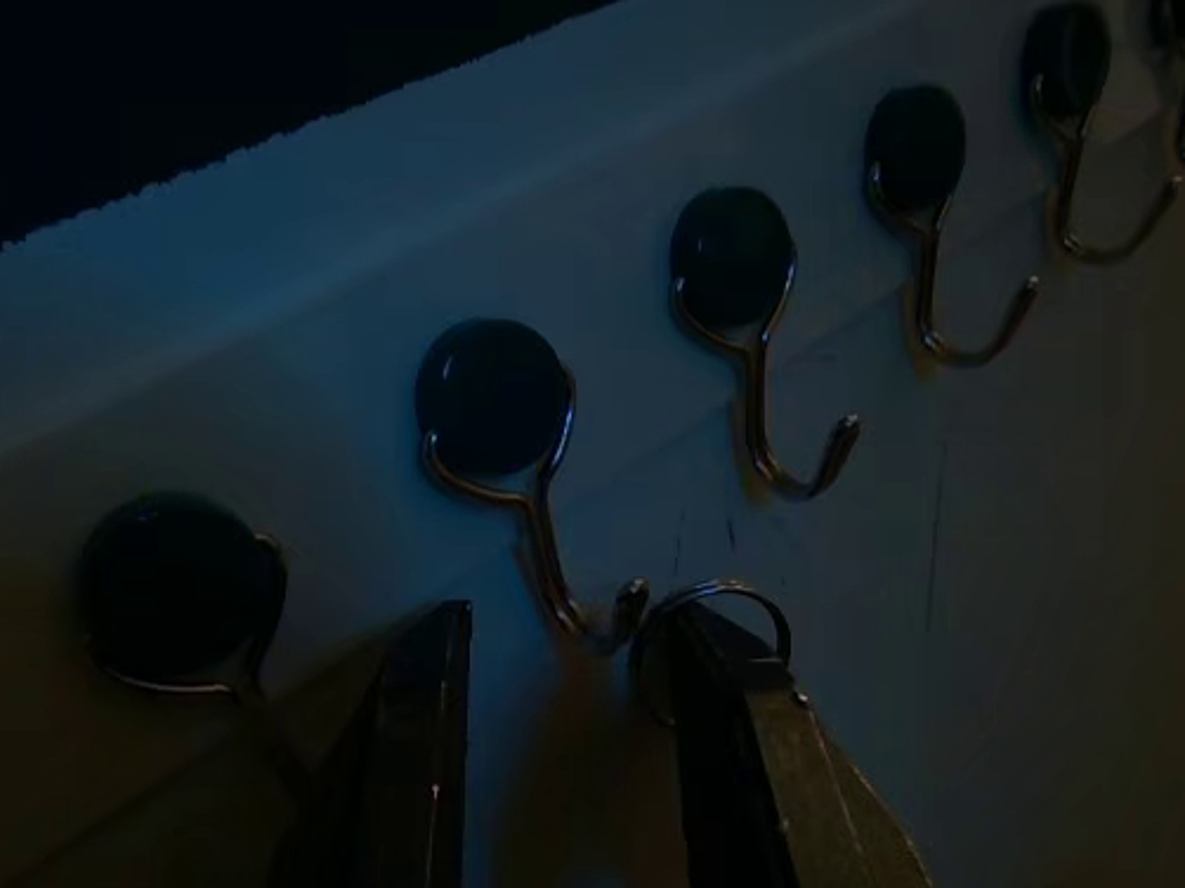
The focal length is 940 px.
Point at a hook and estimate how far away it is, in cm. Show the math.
Pixel: (494, 395)
Edges: (463, 325), (577, 638)
Apparent size = sqrt((577 - 463)^2 + (638 - 325)^2) = 333 px
Real size ≈ 4.2 cm
Depth = focal length * real size / apparent size = 940 * 4.2 / 333 = 11.9 cm
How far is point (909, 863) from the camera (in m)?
0.072
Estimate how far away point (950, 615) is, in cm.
16.7
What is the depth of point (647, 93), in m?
0.118
